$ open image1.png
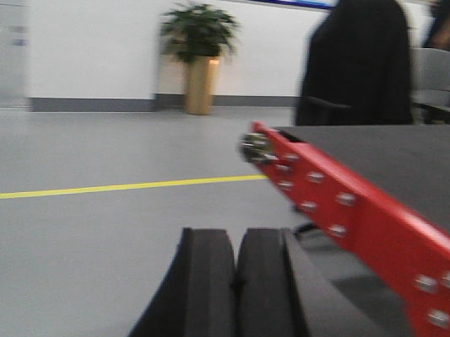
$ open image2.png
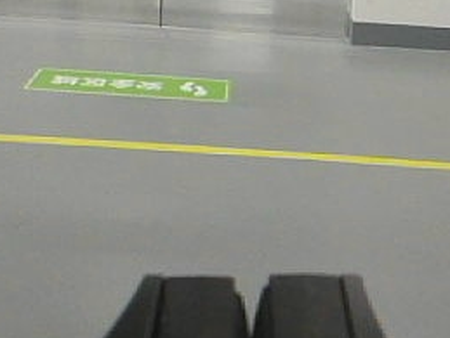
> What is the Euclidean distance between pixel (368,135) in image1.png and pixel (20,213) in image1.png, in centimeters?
170.6
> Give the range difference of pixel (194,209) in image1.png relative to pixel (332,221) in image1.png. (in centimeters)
147.0
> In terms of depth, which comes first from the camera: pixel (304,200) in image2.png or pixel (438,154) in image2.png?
pixel (304,200) in image2.png
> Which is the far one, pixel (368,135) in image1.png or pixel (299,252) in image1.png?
pixel (368,135) in image1.png
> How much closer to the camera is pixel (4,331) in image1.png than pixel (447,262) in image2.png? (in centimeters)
75.7
